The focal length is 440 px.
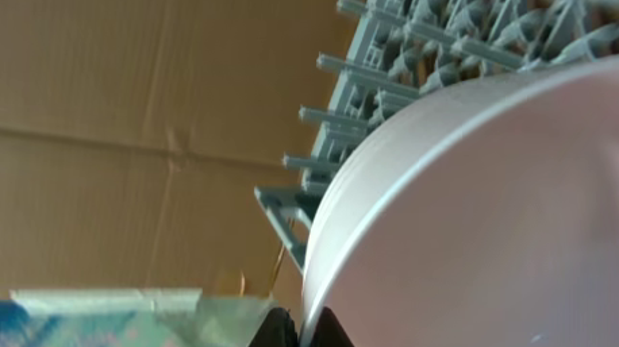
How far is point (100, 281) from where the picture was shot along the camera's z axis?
53.4 centimetres

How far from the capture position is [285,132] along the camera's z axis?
54.8 cm

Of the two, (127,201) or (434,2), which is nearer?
(434,2)

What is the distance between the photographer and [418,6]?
0.41 m

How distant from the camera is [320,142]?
1.670ft

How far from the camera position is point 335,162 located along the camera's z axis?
47.2 cm

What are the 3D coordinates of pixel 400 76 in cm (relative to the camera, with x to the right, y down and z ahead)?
(8.7, -9.3, 42.5)

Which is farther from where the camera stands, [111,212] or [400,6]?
[111,212]

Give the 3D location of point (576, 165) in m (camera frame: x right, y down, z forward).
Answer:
(0.075, -0.002, 0.126)

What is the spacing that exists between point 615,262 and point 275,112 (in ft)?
1.40

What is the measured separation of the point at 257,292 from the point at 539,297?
1.787ft

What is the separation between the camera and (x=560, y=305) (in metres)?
0.14

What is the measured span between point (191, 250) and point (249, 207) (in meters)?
0.10

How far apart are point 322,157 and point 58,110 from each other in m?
0.28

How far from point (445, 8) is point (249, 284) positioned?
0.44m

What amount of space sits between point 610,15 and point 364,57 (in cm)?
23.7

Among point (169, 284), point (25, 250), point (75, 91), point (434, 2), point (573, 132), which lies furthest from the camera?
point (169, 284)

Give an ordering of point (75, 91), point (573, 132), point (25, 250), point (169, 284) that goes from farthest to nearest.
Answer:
1. point (169, 284)
2. point (25, 250)
3. point (75, 91)
4. point (573, 132)

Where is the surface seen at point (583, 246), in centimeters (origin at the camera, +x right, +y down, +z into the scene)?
(8.4, 2.2, 13.7)

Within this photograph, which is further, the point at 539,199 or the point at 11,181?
the point at 11,181

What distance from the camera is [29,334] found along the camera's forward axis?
1.728ft

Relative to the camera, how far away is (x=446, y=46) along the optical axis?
371mm

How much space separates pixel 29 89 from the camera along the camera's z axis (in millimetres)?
410
